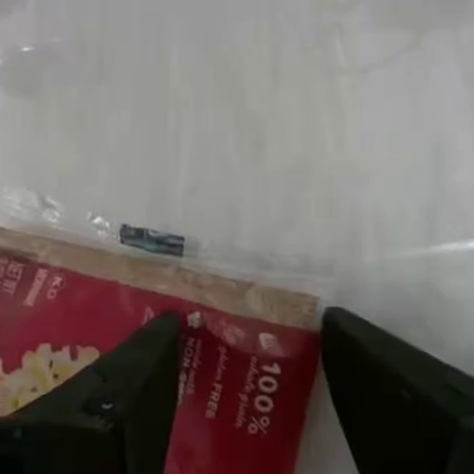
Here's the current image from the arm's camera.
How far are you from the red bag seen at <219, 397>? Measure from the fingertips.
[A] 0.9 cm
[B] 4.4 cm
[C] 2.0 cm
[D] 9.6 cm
[C] 2.0 cm
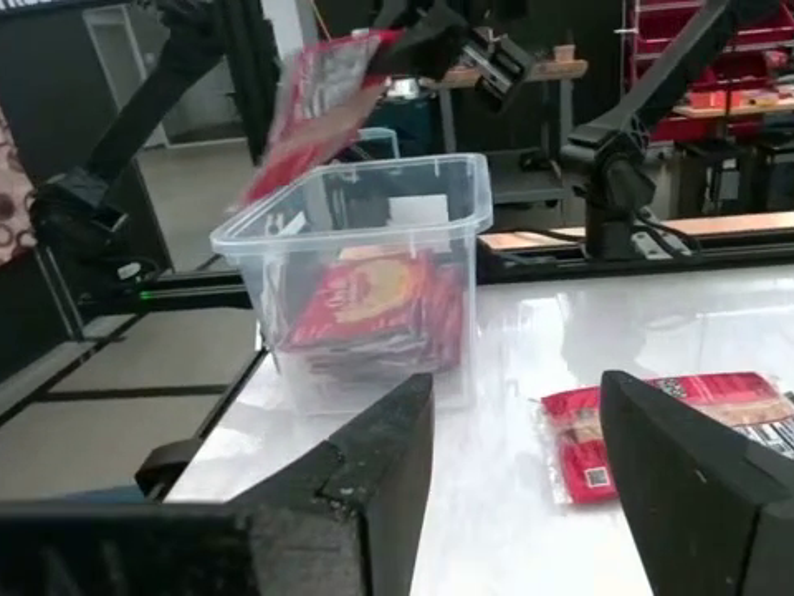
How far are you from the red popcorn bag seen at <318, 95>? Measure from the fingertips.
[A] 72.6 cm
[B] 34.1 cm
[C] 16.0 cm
[B] 34.1 cm
